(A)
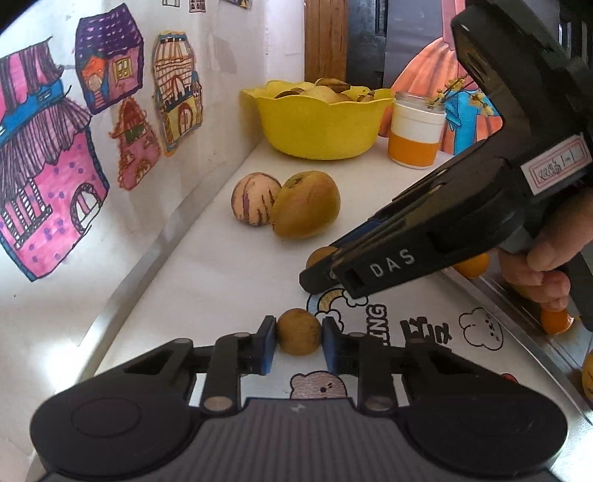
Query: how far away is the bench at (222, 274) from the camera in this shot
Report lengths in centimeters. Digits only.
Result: 19.8
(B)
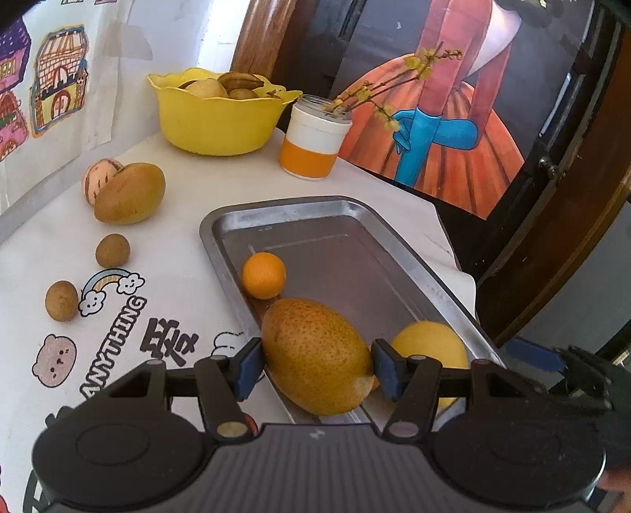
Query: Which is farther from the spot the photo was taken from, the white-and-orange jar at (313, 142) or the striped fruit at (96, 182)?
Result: white-and-orange jar
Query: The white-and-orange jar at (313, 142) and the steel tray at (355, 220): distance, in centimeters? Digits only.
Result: 11.5
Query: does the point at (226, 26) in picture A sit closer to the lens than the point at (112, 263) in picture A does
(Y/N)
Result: N
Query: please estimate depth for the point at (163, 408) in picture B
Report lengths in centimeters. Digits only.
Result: 6.4
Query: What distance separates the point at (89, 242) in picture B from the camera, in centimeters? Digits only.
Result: 19.0
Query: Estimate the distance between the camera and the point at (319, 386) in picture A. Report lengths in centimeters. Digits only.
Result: 13.8
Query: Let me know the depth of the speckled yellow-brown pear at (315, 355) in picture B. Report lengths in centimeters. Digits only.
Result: 11.8
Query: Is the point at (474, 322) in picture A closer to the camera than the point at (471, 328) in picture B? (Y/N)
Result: Y
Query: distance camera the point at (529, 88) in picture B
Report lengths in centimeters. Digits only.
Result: 50.5
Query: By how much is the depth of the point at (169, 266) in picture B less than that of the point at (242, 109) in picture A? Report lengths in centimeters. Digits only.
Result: 12.4
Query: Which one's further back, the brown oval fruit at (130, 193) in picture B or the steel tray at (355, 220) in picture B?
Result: steel tray
